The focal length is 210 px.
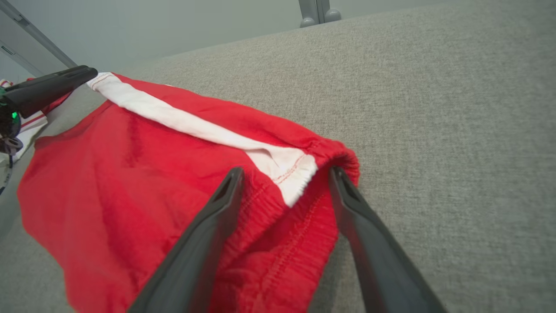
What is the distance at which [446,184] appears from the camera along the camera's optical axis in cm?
10.9

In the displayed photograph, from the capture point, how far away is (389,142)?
130 millimetres

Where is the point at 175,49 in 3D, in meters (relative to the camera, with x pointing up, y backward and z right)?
(0.330, -0.662, -0.321)

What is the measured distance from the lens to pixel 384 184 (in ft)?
0.384

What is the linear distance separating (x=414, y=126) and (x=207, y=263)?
0.135m

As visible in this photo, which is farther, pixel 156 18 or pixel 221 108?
pixel 156 18

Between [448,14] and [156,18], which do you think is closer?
[448,14]

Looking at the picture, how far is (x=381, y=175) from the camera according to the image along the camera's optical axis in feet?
0.395

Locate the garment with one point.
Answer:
[130, 182]

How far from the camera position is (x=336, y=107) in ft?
0.516

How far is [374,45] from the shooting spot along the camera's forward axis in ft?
0.618

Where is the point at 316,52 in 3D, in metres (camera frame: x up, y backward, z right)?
(0.099, -0.208, 0.037)

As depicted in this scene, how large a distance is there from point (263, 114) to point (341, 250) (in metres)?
0.098

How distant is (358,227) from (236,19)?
627mm

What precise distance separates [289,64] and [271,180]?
0.451ft

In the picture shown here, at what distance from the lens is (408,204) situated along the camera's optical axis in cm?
10.9

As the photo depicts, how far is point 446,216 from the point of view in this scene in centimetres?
10.1

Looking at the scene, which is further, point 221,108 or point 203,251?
point 221,108
